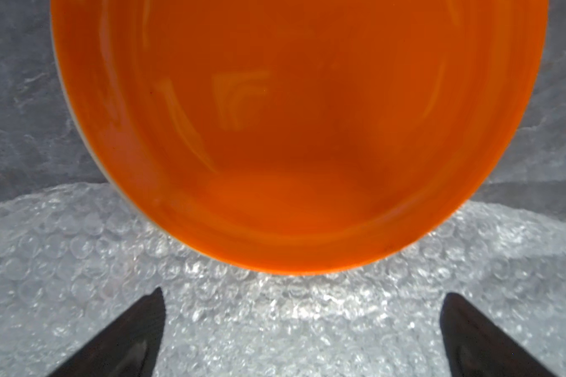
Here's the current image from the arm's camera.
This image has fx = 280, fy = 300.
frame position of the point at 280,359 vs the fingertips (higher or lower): Lower
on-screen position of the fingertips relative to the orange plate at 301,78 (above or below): Below
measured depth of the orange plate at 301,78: 108 millimetres
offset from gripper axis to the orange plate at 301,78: Right: 4 millimetres; up: 63 millimetres
